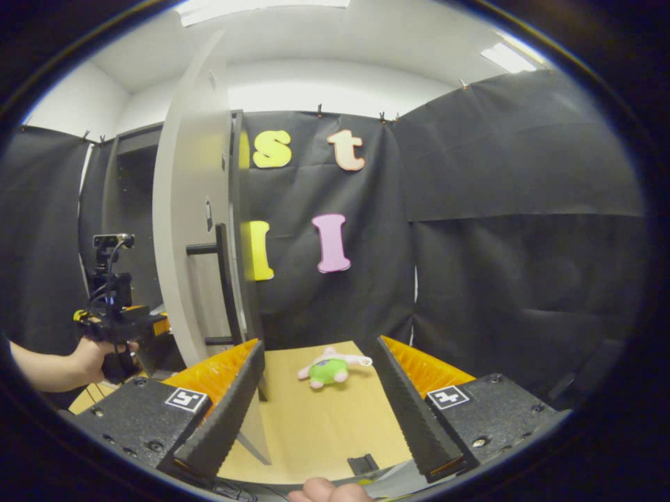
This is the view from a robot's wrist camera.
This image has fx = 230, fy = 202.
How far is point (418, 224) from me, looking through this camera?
The camera is 110.9 cm from point (418, 224).
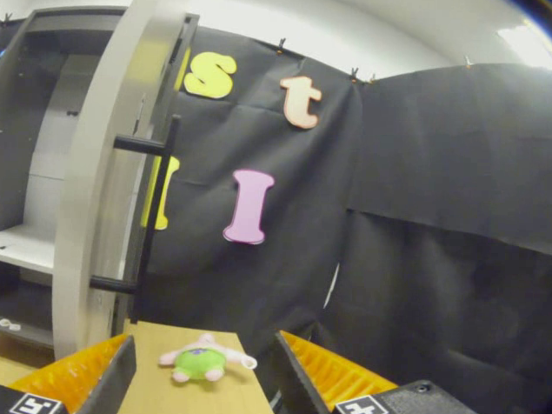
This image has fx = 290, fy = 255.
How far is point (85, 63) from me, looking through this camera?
The camera is 61.4 cm from point (85, 63).
